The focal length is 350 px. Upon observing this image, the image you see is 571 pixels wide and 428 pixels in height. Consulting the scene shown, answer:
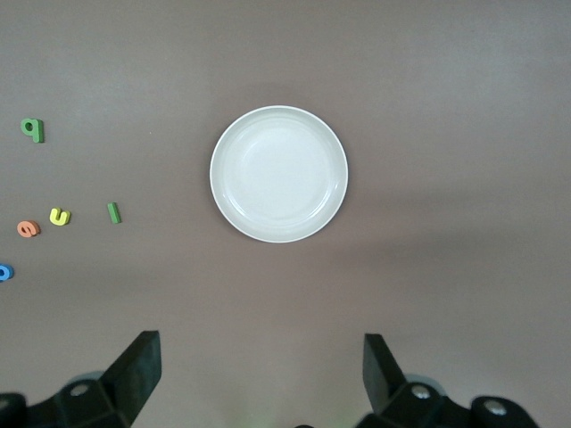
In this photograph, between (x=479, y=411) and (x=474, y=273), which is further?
(x=474, y=273)

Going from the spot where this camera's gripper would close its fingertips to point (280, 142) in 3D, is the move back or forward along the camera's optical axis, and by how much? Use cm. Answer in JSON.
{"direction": "forward", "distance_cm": 34.1}

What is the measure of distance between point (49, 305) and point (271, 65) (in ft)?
1.698

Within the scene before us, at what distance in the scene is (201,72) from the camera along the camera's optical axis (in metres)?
0.483

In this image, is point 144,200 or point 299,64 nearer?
point 299,64

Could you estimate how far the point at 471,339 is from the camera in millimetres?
598

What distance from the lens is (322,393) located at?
2.016 feet

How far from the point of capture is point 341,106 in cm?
50.1

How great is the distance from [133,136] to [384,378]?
1.617ft

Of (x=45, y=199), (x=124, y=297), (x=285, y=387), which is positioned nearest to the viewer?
(x=45, y=199)

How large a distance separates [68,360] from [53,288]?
0.134 meters

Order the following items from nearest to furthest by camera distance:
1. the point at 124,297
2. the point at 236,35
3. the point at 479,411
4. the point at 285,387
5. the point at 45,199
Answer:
the point at 479,411
the point at 236,35
the point at 45,199
the point at 124,297
the point at 285,387

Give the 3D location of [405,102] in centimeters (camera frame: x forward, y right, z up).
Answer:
(50.3, 17.2, 16.6)

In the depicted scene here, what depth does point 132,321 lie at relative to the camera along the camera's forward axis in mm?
571

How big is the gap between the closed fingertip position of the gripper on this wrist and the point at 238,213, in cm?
36.7

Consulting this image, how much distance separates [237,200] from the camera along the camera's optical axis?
519 millimetres

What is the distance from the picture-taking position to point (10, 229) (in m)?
0.525

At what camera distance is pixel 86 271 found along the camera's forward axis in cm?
54.6

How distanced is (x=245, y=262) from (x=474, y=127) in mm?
406

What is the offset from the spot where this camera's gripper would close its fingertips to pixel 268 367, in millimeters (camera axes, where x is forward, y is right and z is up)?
(435, -22, -206)

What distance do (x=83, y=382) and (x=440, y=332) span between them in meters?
0.603

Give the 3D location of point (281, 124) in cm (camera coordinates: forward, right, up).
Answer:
(49.6, -0.9, 13.1)

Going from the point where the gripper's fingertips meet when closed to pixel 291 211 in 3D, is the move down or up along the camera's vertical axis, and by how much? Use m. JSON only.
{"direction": "up", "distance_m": 0.065}

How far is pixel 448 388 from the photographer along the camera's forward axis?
61.9 centimetres

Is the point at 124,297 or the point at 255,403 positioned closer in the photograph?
the point at 124,297

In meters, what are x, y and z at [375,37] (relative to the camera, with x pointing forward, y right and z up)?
(0.481, 0.123, 0.250)

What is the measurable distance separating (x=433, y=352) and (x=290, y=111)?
18.72 inches
